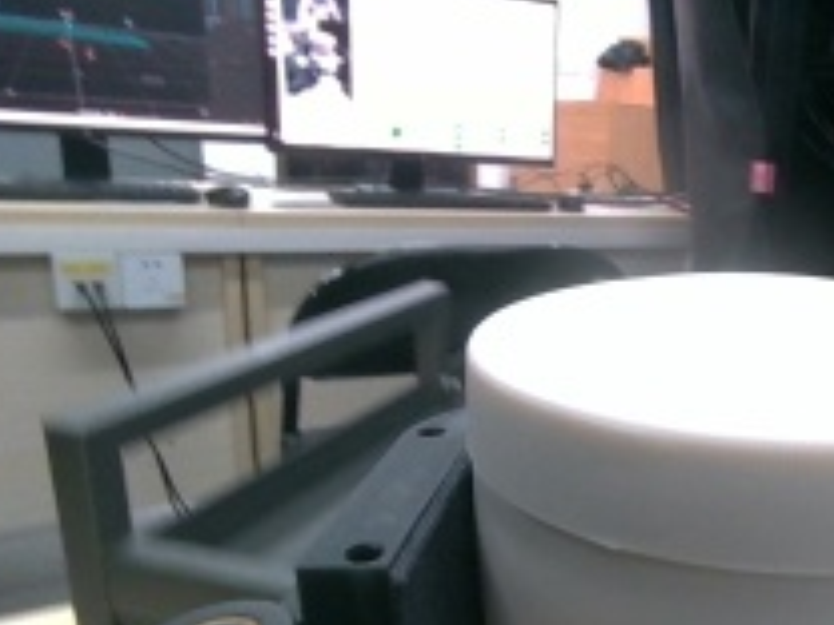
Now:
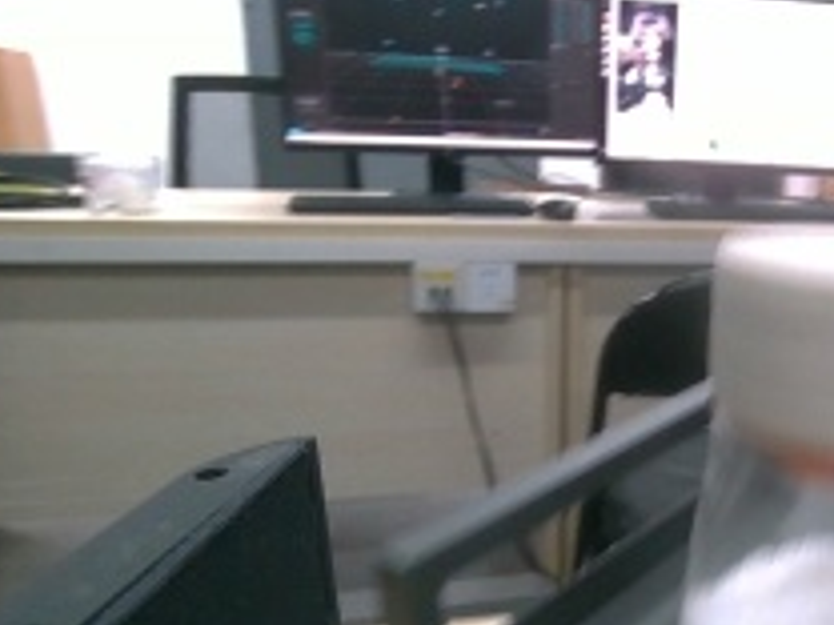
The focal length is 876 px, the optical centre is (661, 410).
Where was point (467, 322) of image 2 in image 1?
[126, 320]
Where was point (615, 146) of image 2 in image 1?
[289, 131]
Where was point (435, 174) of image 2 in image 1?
[69, 157]
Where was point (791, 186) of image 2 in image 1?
[481, 176]
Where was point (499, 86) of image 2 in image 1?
[144, 60]
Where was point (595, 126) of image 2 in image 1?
[265, 109]
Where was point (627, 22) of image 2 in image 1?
[292, 0]
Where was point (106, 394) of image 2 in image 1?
out of view
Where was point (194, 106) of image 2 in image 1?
out of view
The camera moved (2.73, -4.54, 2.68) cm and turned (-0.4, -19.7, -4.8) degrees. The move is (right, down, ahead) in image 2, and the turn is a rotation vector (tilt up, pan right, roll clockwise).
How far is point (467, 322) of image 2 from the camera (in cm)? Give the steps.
Match in image 1: (126, 320)
Lens distortion: small
With the camera's turn undone = (126, 320) rotated by (0.4, 19.7, 4.8) degrees = (487, 298)
Shift in y = 298 - 322 = -24 px
Pixels from centre = 298 - 410 = -112 px
Depth = (focal length * move down - pixels from centre * move ahead) / shift = (876 * (-4.54) - (-112) * 2.68) / (-24) = (-3977.04 - (-300.16)) / (-24) = -3676.88 / (-24) = 153.2 cm
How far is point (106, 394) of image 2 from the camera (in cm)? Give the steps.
Match in image 1: out of view, so can't triangulate
Estimated depth ≈ 141.3 cm
